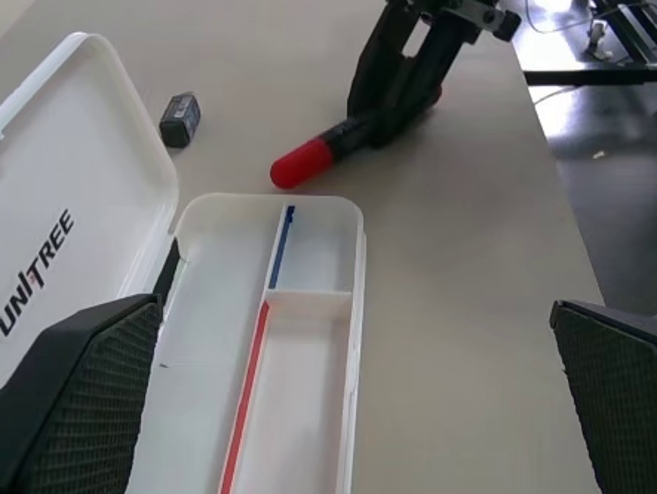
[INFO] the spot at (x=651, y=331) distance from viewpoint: 8 centimeters
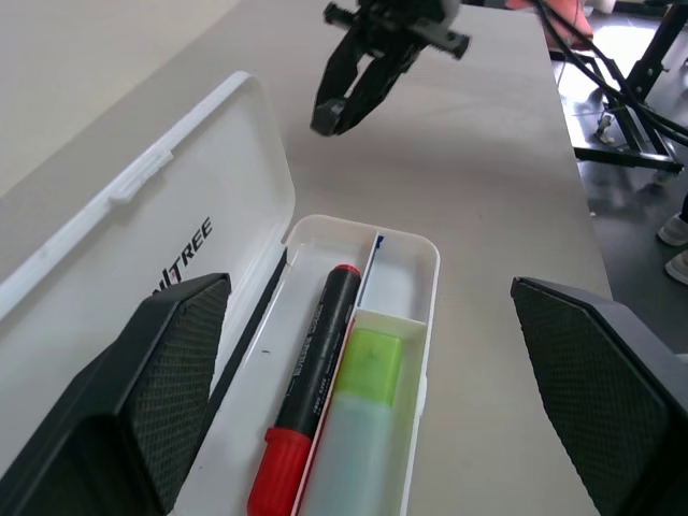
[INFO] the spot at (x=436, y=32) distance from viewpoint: 25 centimeters
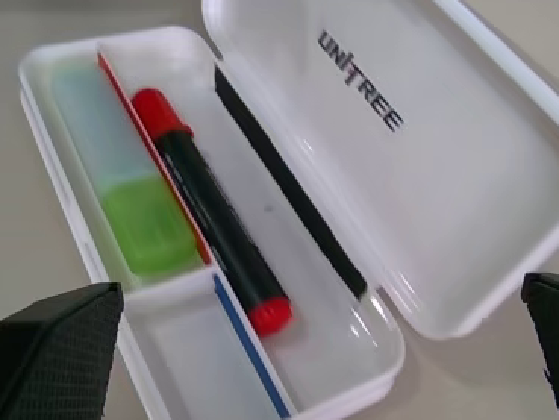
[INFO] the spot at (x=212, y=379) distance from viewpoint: 20 centimeters
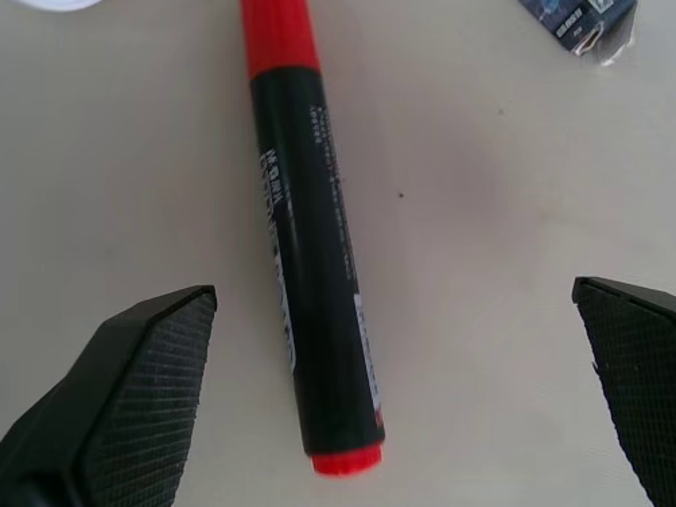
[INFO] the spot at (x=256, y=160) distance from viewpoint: 15 centimeters
